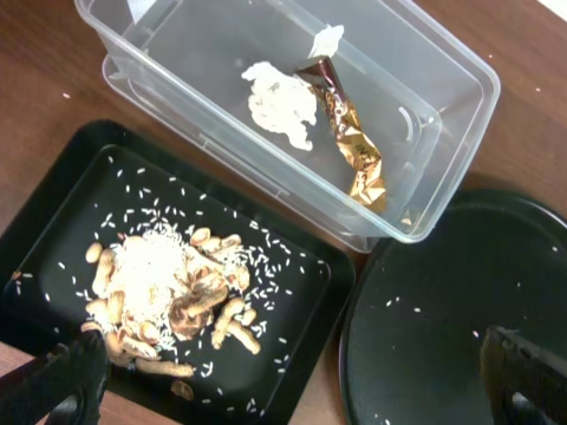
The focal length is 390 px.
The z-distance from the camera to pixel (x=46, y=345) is 31.7 cm.
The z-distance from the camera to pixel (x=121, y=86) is 36.2 cm.
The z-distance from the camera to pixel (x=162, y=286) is 34.3 cm.
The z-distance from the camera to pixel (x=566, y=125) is 48.8 cm.
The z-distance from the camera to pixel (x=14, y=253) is 31.6 cm.
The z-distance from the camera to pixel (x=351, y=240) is 39.0 cm.
